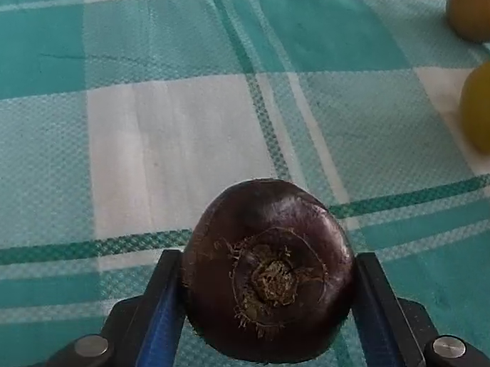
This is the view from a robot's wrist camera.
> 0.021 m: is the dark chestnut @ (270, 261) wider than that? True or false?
true
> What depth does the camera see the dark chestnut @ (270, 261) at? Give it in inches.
4.0 in
